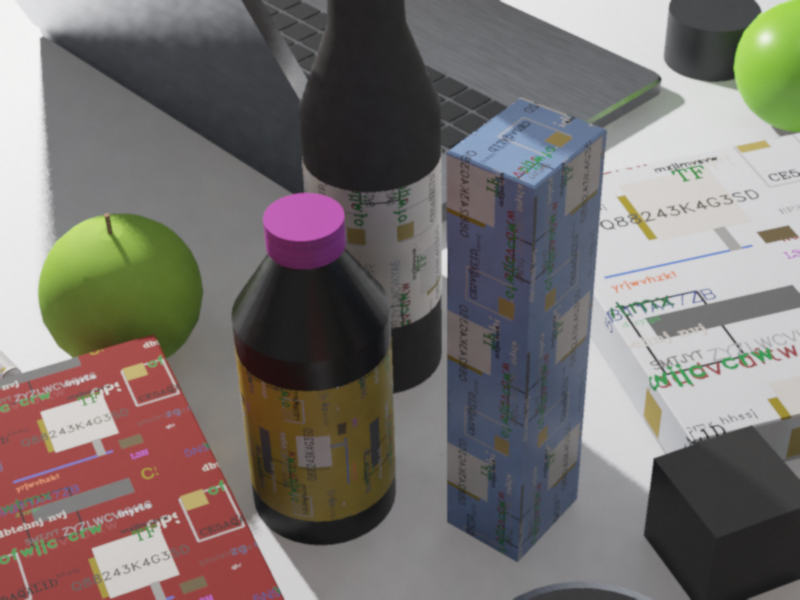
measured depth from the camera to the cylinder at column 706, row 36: 87.2 centimetres
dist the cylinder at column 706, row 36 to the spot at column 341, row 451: 41.9 centimetres
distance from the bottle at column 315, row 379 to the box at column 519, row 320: 8.3 centimetres
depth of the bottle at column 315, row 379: 55.2 centimetres
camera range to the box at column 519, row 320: 52.2 centimetres
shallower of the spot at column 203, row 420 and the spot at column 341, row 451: the spot at column 341, row 451
